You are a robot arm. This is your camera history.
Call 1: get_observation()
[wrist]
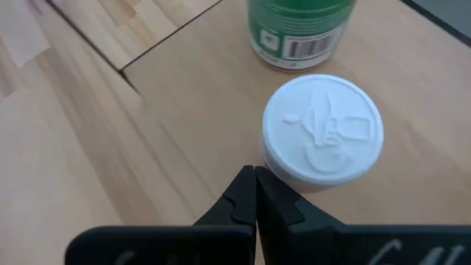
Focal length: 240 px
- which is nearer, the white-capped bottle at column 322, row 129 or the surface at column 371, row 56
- The white-capped bottle at column 322, row 129
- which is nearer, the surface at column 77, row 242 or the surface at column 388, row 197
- The surface at column 77, row 242
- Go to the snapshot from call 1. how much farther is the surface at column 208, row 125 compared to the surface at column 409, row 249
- ~12.9 cm
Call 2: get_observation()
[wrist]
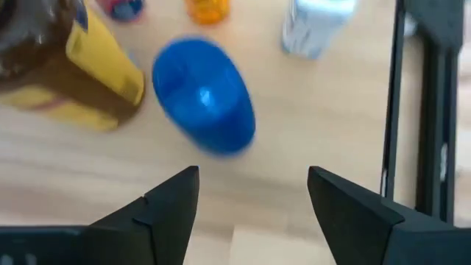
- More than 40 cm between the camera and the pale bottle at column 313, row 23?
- Nope
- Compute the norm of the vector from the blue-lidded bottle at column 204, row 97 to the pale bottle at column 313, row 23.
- ~10.6 cm
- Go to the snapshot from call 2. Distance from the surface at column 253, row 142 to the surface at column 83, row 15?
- ~13.7 cm
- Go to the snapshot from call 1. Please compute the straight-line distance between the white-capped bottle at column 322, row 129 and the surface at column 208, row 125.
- ~9.0 cm
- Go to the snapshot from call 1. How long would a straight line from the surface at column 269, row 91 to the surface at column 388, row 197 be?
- ~9.8 cm
